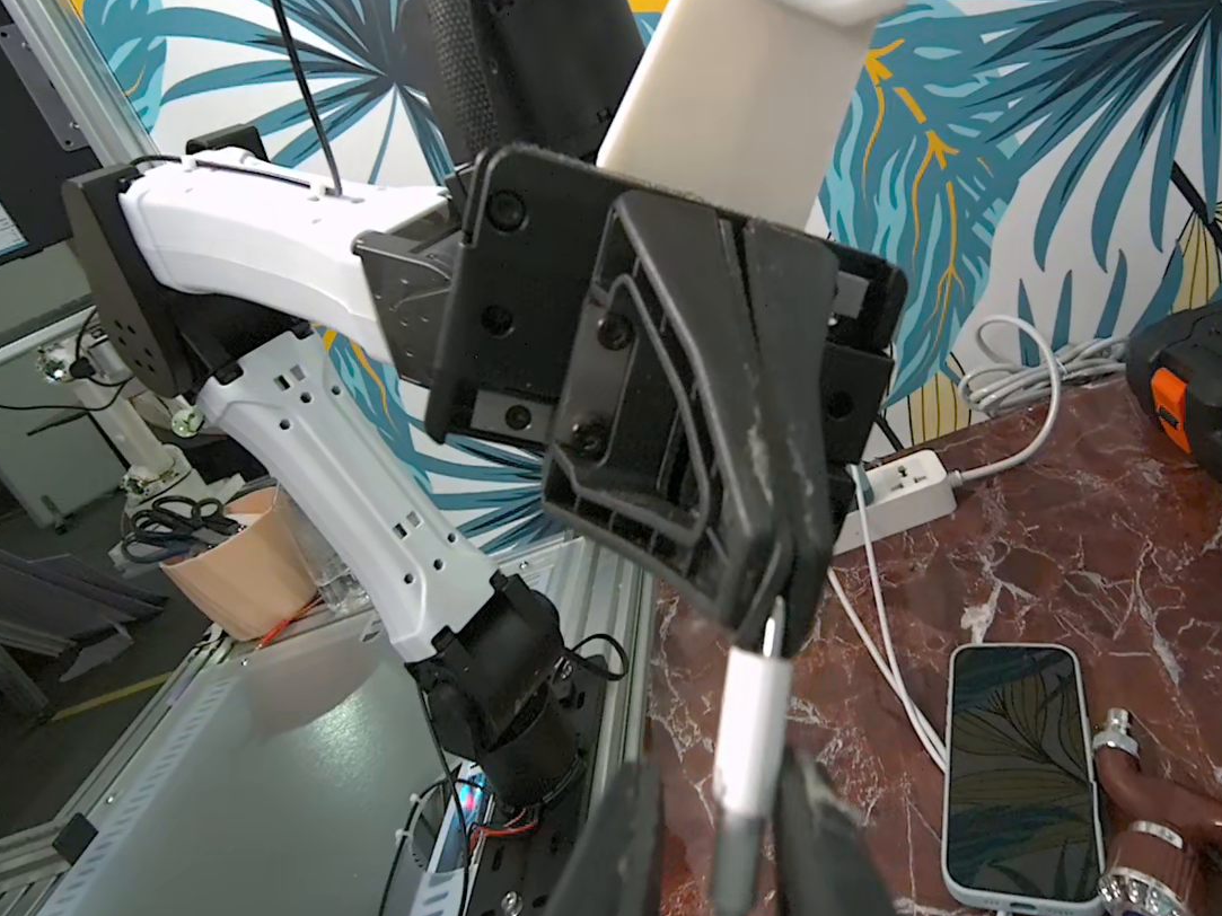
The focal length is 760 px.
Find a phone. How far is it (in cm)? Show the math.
Location: (1021, 796)
Opposite edges: (1023, 644), (1023, 913)
Apparent size = 913 − 644 = 269 px
True size ≈ 14.5 cm
Distance from the camera = focal length × true size / apparent size = 760 × 14.5 / 269 = 41.0 cm
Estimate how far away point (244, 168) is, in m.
0.39
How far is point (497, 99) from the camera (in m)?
0.22
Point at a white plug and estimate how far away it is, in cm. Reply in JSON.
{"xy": [908, 496], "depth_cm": 62.3}
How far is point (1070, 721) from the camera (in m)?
0.42
